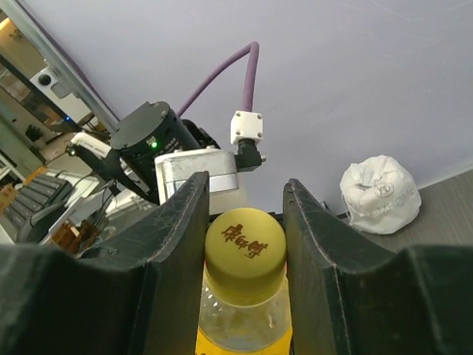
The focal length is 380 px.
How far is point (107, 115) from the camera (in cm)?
80.8
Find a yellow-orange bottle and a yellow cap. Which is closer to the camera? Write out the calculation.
Yellow-orange bottle: pixel (244, 319), depth ≈ 15.1 cm
Yellow cap: pixel (244, 242), depth ≈ 12.7 cm
Compare the depths: 12.7 < 15.1
Answer: yellow cap
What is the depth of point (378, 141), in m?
0.810
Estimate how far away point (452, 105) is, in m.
0.752
